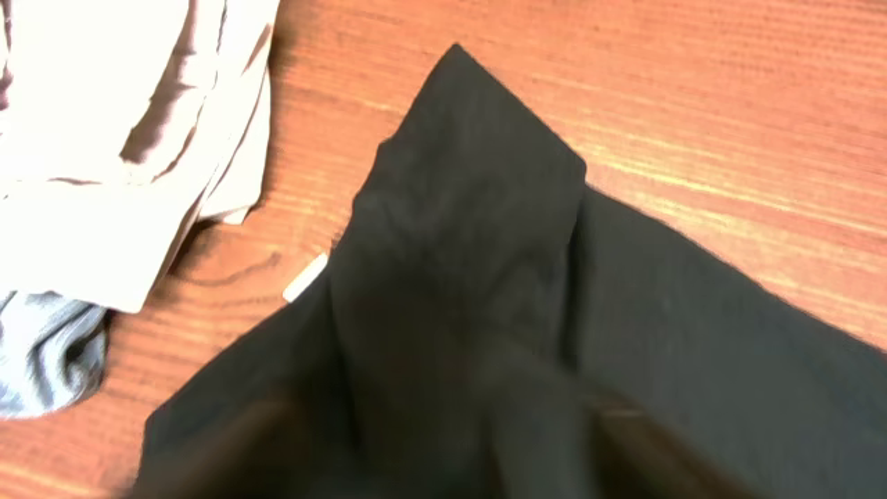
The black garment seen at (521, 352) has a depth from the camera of 21.0 cm.
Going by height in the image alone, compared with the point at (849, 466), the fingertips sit higher.
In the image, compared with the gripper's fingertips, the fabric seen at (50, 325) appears higher.
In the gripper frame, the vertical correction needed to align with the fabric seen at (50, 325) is 3.4 cm down.
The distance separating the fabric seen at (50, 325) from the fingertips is 17.9 cm.
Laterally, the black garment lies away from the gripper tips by 3.6 cm to the right.
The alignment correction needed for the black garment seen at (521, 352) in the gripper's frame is 3.6 cm to the right and 6.3 cm down.
